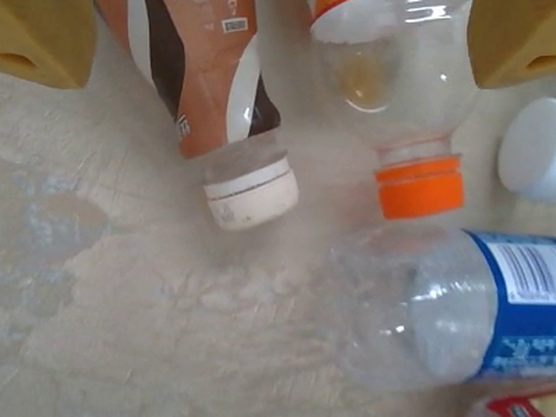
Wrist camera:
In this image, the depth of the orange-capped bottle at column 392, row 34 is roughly 18 cm.
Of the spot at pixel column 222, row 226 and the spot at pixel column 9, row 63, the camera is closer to the spot at pixel column 9, row 63.
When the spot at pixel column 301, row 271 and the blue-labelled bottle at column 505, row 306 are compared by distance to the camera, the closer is the blue-labelled bottle at column 505, row 306.
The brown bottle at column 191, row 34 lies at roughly 17 cm from the camera.
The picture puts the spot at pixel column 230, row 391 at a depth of 21 cm.
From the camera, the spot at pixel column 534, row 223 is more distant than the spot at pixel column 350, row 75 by 5 cm.
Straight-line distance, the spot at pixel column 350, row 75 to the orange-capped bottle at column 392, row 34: 2 cm.
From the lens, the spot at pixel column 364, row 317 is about 18 cm away.
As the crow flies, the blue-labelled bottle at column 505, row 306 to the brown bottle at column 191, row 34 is 13 cm.
